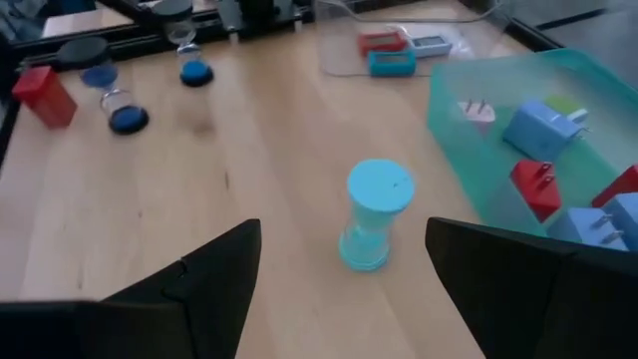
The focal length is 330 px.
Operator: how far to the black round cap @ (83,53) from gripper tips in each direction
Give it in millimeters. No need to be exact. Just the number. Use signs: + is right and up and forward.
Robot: -246, +60, +248
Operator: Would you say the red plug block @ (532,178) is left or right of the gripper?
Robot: right
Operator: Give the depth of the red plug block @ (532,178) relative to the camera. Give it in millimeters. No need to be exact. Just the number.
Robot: 266
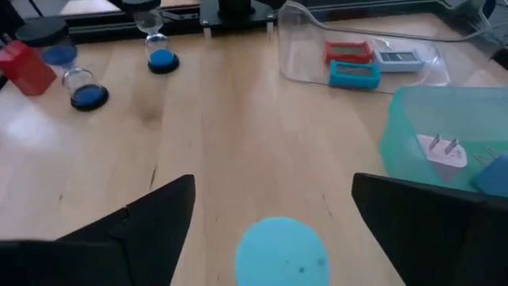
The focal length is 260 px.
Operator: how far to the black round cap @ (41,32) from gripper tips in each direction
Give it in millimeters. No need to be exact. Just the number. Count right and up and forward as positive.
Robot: -230, +68, +192
